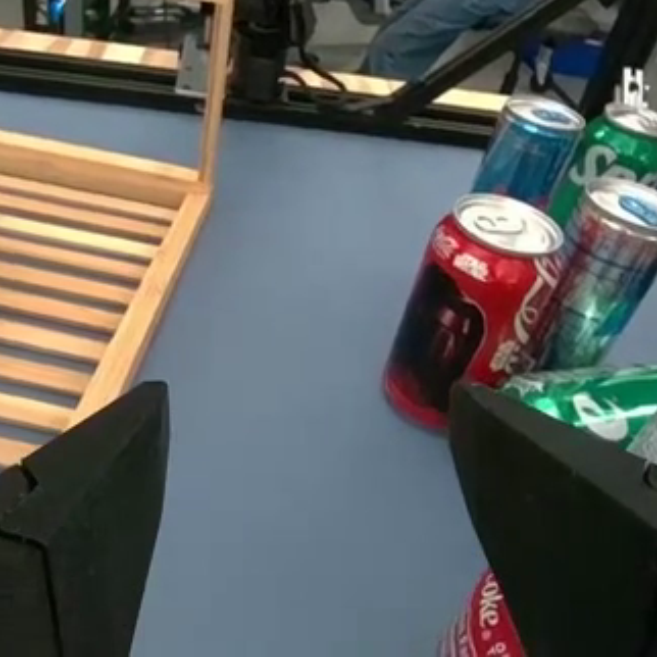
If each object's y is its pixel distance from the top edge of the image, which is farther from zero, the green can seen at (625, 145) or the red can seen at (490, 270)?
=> the red can
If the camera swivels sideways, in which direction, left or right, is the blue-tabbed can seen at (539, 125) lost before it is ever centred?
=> left
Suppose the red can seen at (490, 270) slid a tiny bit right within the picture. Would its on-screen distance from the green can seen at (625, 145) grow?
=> no
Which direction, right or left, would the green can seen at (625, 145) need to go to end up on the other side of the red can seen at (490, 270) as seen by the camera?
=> left
